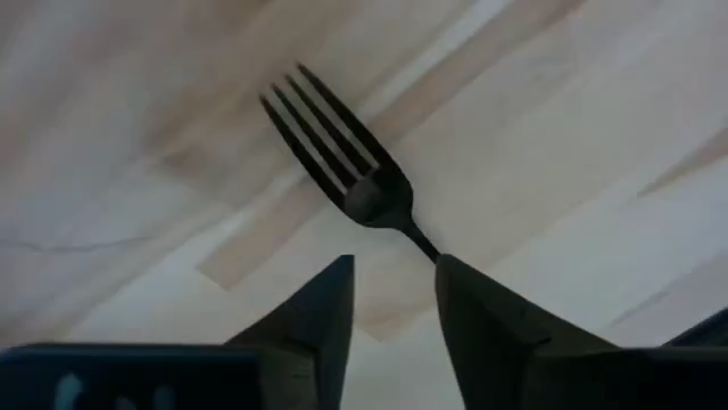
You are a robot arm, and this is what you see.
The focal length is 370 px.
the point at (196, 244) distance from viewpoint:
0.130 m
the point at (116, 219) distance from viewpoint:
0.120 m
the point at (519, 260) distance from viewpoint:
0.166 m
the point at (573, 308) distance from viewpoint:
0.190 m
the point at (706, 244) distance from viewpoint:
0.189 m
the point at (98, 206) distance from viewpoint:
0.117 m
